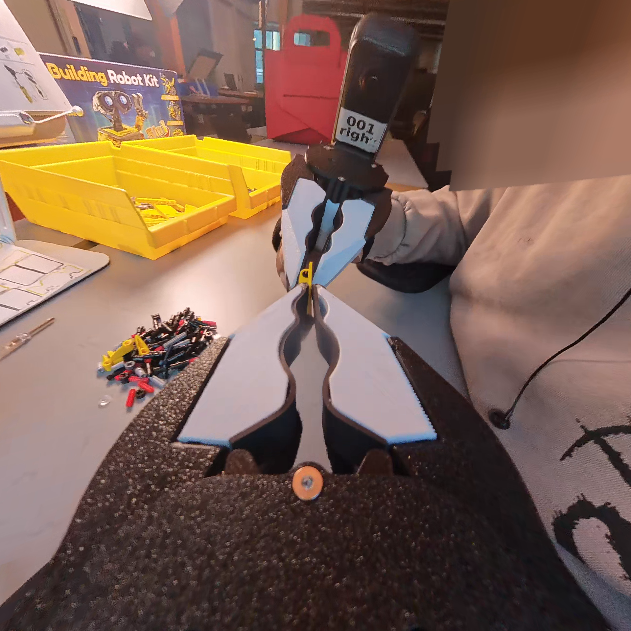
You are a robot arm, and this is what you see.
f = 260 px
the spot at pixel (446, 284) distance to camera ... 0.421 meters
the spot at pixel (281, 16) camera range ... 4.089 meters
distance from camera to the spot at pixel (547, 524) ... 0.163 meters
how much farther the spot at pixel (414, 12) is than the spot at pixel (23, 209) ... 3.854 meters
the spot at pixel (158, 177) z-depth ... 0.531 meters
Euclidean distance the spot at pixel (547, 524) to the spot at pixel (446, 284) ... 0.321 meters
the spot at pixel (80, 36) range from camera ... 0.474 meters
